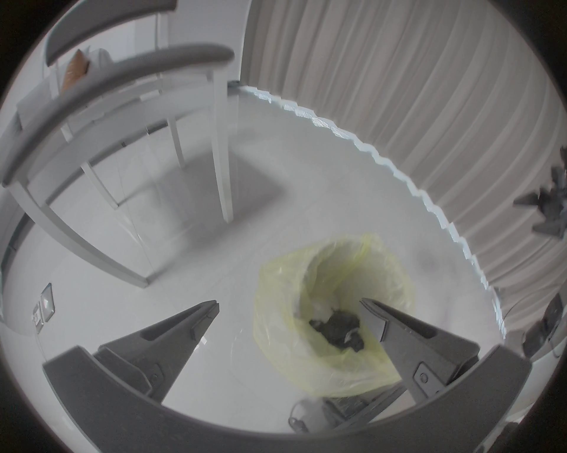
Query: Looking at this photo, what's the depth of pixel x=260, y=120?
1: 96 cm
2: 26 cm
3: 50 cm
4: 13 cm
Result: 1: 96 cm
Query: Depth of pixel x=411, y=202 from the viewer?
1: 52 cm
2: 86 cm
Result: 2: 86 cm
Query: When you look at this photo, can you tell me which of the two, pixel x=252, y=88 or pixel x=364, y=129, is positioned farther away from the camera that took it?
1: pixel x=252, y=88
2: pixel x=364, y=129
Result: 1: pixel x=252, y=88
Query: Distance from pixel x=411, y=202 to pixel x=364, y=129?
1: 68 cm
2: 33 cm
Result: 1: 68 cm
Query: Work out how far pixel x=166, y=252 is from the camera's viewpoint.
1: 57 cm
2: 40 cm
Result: 2: 40 cm
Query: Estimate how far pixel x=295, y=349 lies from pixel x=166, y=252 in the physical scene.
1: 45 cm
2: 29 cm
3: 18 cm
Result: 1: 45 cm
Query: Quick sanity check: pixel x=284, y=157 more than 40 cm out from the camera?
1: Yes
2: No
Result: 1: Yes
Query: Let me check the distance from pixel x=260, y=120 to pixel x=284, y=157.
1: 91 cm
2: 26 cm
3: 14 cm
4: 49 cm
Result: 4: 49 cm
